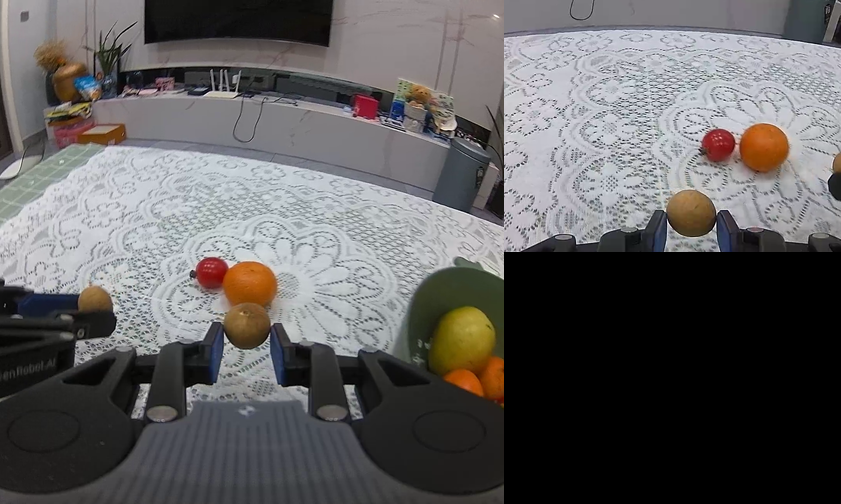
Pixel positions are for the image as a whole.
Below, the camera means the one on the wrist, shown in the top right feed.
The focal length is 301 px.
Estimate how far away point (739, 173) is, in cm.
27.8
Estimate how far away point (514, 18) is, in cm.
138.9
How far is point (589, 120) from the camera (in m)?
0.309
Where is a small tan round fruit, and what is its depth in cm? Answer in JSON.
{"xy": [691, 213], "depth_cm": 14.9}
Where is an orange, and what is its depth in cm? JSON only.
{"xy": [763, 146], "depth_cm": 26.3}
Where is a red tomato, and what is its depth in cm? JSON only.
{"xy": [718, 144], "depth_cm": 27.4}
